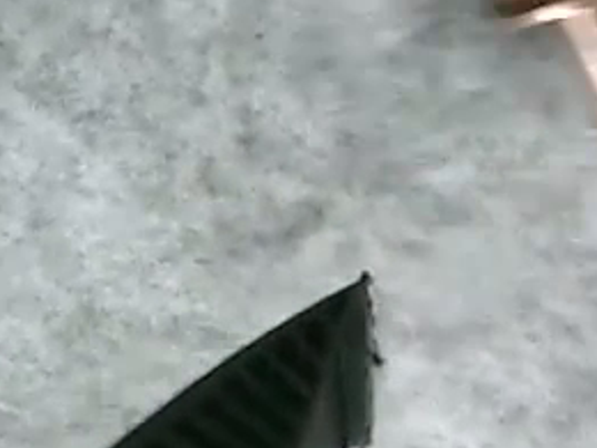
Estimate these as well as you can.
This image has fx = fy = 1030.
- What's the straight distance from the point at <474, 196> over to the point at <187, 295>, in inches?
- 2.0 inches
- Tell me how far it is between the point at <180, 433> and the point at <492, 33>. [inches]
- 2.4 inches
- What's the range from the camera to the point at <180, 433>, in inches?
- 4.2 inches
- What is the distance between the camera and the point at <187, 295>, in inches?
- 6.5 inches
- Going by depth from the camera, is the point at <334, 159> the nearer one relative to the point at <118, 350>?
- Yes
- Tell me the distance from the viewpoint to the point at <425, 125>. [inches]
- 5.4 inches
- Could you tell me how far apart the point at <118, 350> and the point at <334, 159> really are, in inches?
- 2.2 inches
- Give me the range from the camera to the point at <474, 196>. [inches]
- 5.5 inches
